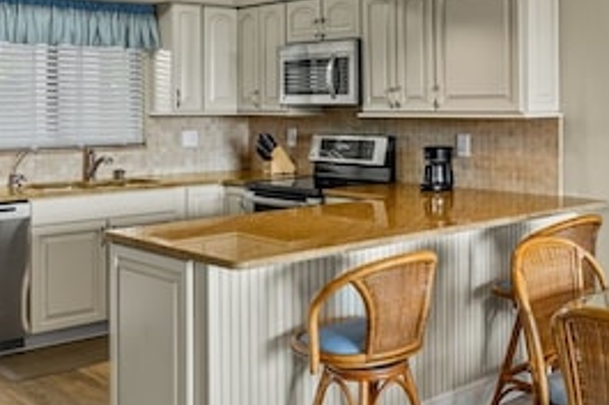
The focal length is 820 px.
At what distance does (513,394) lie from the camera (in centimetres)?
400

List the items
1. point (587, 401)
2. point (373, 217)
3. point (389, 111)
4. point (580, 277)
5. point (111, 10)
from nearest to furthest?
point (587, 401)
point (580, 277)
point (373, 217)
point (389, 111)
point (111, 10)

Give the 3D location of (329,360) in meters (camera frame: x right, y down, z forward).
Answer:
(0.09, 0.51, 2.80)

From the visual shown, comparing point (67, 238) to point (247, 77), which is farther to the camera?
point (247, 77)

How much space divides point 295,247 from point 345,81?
2259mm

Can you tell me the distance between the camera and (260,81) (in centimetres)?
592

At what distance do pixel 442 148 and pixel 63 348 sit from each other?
250cm

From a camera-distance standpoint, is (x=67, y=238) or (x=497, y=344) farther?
(x=67, y=238)

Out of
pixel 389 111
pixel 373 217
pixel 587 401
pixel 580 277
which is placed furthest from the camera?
pixel 389 111

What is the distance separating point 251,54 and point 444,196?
87.7 inches

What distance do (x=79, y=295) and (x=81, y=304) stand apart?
0.21 feet

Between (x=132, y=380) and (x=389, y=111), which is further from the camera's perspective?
(x=389, y=111)

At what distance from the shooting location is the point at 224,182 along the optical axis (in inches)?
223

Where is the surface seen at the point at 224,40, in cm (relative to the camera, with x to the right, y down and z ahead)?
(-58, -120, 609)

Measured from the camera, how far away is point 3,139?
5.50 m

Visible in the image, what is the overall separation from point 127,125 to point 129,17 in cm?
76

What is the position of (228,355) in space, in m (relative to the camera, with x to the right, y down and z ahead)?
(-0.25, 0.52, 2.97)

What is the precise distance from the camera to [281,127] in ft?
20.5

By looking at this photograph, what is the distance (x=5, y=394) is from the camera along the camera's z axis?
4363 mm

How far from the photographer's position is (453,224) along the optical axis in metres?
3.42

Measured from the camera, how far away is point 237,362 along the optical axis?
9.84ft

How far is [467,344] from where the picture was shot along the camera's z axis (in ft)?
12.5

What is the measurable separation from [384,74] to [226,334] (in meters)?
2.30
